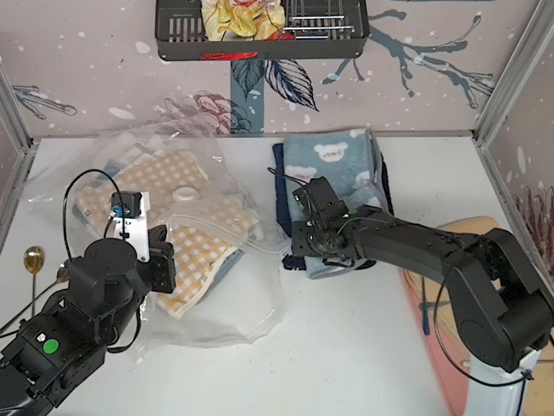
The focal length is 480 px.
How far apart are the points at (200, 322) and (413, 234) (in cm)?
45.9
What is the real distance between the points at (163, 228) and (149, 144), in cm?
47.8
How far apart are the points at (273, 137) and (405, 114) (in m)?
0.35
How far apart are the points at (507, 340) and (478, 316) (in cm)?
3.7
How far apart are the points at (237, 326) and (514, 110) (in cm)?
85.1
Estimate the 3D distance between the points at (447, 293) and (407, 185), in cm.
62.7
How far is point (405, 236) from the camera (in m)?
0.63
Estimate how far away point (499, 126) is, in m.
1.22
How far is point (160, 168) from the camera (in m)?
1.07
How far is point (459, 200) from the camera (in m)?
1.10
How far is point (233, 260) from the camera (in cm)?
96.5
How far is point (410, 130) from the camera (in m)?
1.28
